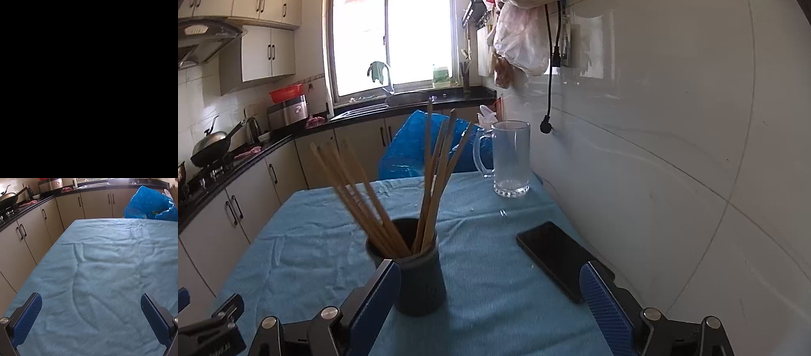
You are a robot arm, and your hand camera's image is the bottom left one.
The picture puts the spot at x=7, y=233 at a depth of eighty-two centimetres.
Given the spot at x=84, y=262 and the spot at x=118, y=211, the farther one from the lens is the spot at x=118, y=211.
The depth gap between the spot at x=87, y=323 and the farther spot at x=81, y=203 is one hundred twenty centimetres.
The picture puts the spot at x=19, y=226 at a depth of ninety-four centimetres.
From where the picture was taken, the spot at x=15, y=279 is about ninety-five centimetres away.
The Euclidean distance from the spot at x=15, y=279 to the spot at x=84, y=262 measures eighty-eight centimetres.
